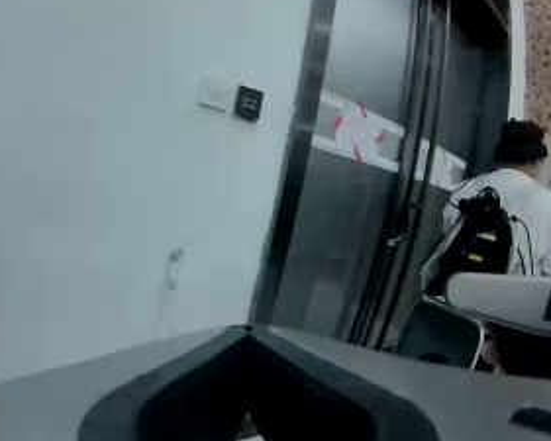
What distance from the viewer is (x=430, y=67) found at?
5.210 feet

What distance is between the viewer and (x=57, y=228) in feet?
2.007

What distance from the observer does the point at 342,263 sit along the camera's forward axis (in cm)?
155.7

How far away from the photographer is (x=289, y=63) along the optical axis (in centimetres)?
85.5

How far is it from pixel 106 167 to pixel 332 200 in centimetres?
100.5

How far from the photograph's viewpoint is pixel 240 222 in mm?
904

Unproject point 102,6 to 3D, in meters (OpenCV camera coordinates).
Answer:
(-0.403, -0.507, 0.527)

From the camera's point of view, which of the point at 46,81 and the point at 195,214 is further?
the point at 195,214

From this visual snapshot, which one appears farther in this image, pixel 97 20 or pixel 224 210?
pixel 224 210

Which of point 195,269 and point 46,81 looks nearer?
point 46,81

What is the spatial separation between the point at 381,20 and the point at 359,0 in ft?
0.604

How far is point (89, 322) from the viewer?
0.710 metres

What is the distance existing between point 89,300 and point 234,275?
44.0 centimetres

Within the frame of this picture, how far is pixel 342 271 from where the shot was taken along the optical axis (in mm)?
1574

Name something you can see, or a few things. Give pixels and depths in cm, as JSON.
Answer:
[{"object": "broom", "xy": [175, 267], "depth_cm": 81.9}]

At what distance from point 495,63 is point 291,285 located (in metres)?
2.595

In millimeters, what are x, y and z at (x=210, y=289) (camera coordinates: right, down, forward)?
(-199, 217, 904)

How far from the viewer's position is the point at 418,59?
1524mm
